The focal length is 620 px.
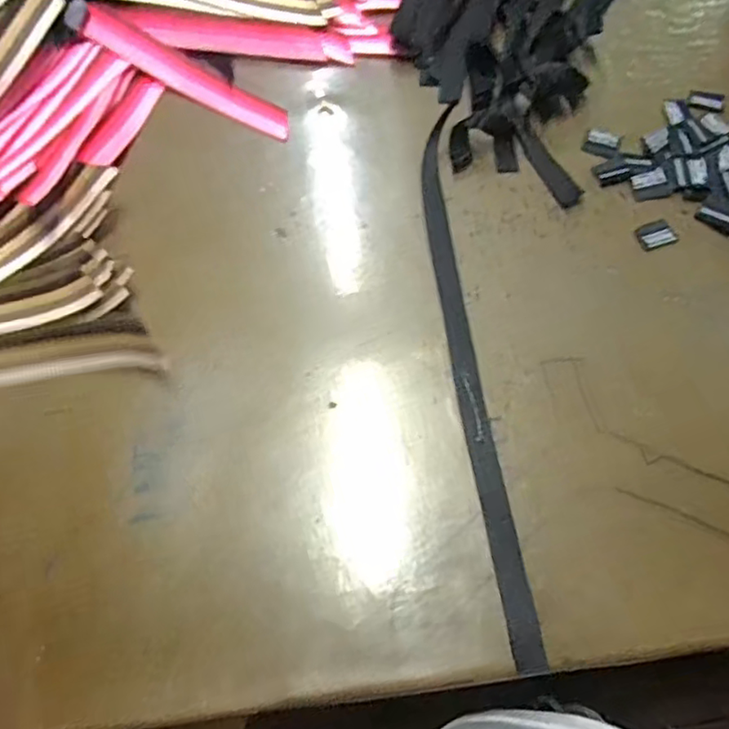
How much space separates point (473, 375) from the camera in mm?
379

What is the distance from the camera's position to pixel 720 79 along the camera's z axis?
1.541 ft

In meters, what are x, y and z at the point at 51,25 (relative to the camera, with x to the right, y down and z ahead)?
(-0.232, -0.251, 0.457)

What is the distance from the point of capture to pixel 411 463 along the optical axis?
364 mm

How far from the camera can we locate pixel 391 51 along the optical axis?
479 millimetres

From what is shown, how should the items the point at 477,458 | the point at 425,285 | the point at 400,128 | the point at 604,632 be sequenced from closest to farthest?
the point at 604,632, the point at 477,458, the point at 425,285, the point at 400,128

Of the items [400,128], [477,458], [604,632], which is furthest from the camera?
[400,128]

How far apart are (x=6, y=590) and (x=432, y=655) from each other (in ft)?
0.774

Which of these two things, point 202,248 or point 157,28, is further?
point 157,28

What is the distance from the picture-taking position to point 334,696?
321 mm

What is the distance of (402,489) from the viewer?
14.12 inches

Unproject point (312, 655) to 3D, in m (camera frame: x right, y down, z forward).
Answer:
(-0.028, 0.155, 0.329)

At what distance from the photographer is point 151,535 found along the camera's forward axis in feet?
1.150

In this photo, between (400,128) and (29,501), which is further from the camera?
(400,128)

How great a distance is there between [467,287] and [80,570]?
0.285 meters

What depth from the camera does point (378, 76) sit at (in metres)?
0.472

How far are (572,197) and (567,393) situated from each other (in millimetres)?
141

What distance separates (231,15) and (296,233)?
0.194m

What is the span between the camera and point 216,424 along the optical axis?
0.371m

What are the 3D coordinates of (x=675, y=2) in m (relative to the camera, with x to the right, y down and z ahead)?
(0.244, -0.283, 0.491)

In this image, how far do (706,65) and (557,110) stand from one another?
0.419 ft

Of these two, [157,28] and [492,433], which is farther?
[157,28]

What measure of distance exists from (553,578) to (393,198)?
261 mm
